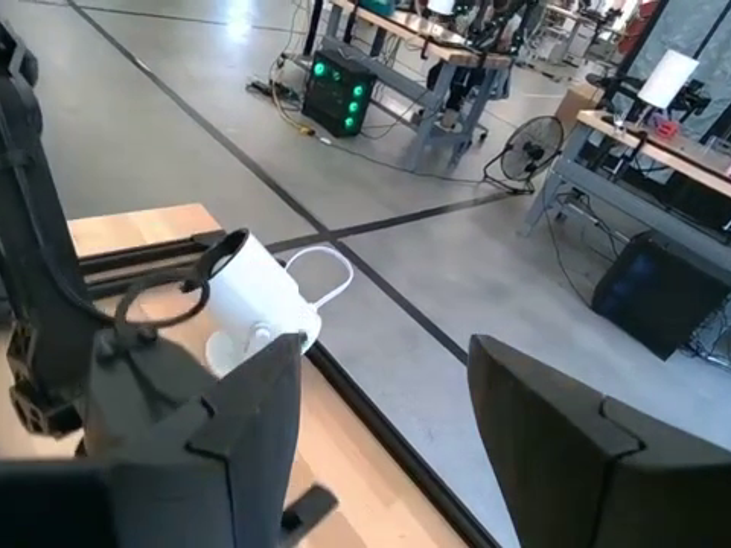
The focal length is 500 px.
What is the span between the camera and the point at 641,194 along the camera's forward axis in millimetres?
2971

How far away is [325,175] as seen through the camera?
3.142 m

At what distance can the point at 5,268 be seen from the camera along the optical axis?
1.034 feet

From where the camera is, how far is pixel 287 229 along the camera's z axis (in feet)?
8.308

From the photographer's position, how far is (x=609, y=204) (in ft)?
9.708

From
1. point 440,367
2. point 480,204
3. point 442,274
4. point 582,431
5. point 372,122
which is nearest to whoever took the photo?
point 582,431

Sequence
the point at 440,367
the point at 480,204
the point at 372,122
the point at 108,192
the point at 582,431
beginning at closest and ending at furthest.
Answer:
the point at 582,431 → the point at 440,367 → the point at 108,192 → the point at 480,204 → the point at 372,122

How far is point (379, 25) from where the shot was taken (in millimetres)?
3323

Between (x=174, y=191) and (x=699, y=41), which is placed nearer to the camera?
(x=174, y=191)

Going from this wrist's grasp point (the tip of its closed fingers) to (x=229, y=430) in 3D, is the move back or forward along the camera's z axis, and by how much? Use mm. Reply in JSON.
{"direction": "back", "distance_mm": 47}

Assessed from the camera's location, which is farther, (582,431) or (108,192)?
(108,192)

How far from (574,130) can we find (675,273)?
1.020m

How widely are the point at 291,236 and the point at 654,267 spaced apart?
1.885 metres

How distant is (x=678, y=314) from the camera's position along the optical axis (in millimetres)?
2600

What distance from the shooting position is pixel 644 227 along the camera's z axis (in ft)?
9.836

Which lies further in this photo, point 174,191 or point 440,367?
point 174,191

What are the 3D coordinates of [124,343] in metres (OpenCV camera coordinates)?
(-0.161, 0.046, 0.323)

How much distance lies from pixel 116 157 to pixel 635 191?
293.1 cm

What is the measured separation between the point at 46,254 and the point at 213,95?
143.93 inches

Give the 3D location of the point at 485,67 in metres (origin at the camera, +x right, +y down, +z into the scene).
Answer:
(0.814, -1.412, 3.400)

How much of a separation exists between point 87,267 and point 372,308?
5.427ft

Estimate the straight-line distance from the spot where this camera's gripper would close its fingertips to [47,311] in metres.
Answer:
0.312

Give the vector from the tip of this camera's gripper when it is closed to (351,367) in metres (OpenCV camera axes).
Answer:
(-0.065, 0.348, 1.831)

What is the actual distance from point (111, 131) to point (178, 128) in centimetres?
41.4

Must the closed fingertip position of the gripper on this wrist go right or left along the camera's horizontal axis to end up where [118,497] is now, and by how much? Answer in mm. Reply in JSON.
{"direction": "left", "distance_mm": 23}

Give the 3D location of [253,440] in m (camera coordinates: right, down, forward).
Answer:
(-0.015, 0.023, 0.067)

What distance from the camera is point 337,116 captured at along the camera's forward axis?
362.0 centimetres
